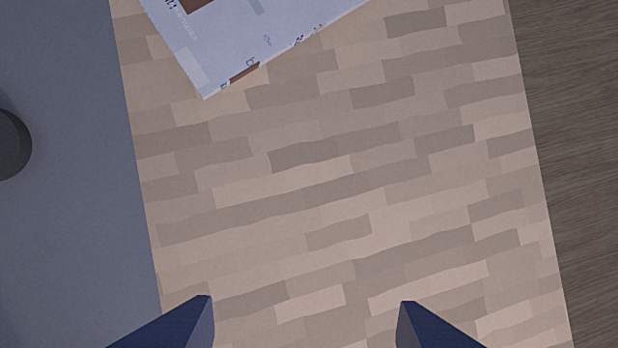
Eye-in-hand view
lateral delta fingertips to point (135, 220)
left by 12.1 centimetres
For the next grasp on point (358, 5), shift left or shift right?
right
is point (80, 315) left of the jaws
yes
